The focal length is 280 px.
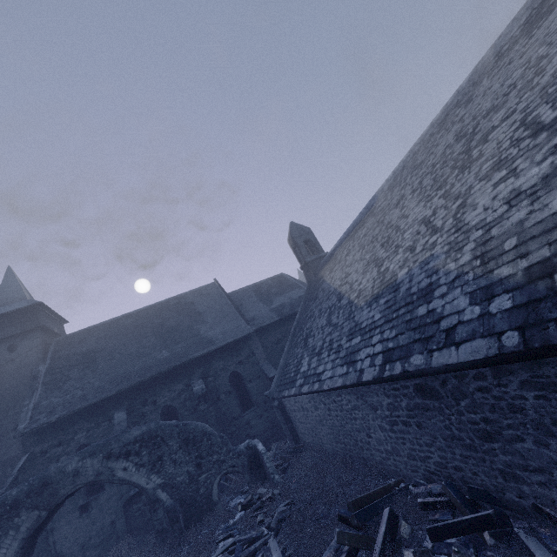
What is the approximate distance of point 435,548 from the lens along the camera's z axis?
4.93 metres

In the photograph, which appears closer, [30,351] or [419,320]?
[419,320]

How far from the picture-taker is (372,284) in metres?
8.95

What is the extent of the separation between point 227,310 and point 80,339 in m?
10.6

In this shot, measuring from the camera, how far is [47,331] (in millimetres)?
19766

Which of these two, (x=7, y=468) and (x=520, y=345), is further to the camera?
(x=7, y=468)

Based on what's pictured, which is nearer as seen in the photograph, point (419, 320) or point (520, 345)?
point (520, 345)

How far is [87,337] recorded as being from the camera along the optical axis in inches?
795

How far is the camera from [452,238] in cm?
588

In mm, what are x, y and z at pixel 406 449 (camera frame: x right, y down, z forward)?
(3086, 4111, 6695)

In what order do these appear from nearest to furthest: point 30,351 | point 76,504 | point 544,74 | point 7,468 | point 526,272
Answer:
point 526,272, point 544,74, point 76,504, point 7,468, point 30,351

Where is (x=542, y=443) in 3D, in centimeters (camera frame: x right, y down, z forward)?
(365, 228, 385)

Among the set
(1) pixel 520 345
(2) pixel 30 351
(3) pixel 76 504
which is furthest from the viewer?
(2) pixel 30 351

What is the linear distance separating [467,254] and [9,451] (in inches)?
946

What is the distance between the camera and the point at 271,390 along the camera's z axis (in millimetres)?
16500

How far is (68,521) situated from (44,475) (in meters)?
4.92

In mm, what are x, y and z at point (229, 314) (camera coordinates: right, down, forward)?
(-3711, 2725, 21016)

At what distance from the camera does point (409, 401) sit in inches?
237

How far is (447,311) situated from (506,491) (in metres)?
3.05

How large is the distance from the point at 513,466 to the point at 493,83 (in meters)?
8.70

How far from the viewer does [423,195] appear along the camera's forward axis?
8180 millimetres

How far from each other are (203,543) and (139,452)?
14.7ft

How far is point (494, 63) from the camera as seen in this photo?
7.65m
